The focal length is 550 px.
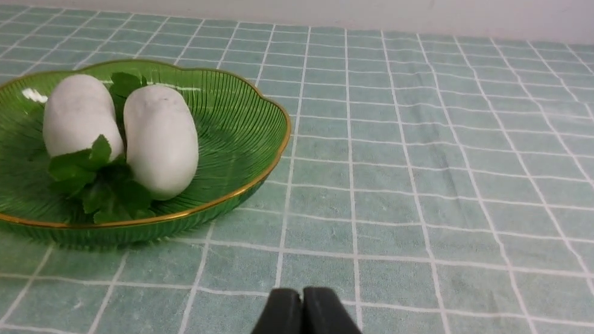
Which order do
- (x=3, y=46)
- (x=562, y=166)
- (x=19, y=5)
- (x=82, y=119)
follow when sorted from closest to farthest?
(x=82, y=119)
(x=562, y=166)
(x=3, y=46)
(x=19, y=5)

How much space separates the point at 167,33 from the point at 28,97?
0.889 feet

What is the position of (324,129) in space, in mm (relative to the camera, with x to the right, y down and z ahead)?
(25, -34, 497)

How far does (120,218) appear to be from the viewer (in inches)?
14.06

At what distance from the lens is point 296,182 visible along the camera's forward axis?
42.0 centimetres

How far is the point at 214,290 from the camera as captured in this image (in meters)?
0.32

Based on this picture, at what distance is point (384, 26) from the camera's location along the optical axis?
0.74 m

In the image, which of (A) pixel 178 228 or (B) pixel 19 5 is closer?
(A) pixel 178 228

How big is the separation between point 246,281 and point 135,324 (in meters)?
0.07

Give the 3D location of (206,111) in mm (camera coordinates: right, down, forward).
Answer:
(-81, -50, 491)

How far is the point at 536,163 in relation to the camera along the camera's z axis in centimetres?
46.4

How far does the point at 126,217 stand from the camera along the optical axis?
14.10 inches

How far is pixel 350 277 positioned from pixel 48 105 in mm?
251

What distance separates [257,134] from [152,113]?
0.10 meters

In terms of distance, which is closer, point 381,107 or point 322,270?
point 322,270

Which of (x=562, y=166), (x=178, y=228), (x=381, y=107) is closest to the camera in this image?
(x=178, y=228)

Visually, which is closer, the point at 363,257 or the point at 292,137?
the point at 363,257

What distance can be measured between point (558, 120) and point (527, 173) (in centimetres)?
11.7

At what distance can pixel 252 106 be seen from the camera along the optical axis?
46.8 centimetres

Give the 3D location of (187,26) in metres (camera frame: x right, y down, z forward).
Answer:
(-0.143, -0.183, 0.719)

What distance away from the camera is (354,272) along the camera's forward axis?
13.35 inches

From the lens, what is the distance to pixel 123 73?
0.46 m

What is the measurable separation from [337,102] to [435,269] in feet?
0.80
